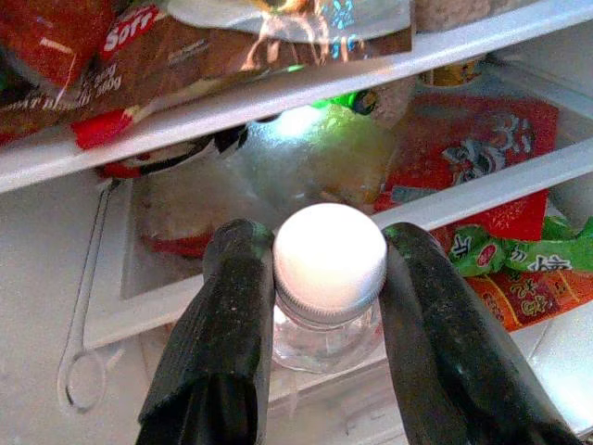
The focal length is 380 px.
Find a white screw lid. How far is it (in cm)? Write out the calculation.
Pixel: (330, 247)
Opposite edges: (329, 204), (329, 324)
Apparent size = 324 − 204 = 120 px
Real size ≈ 2.8 cm
Depth = focal length × real size / apparent size = 380 × 2.8 / 120 = 8.9 cm
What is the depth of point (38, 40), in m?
0.184
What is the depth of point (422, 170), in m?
0.463
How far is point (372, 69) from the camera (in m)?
0.207
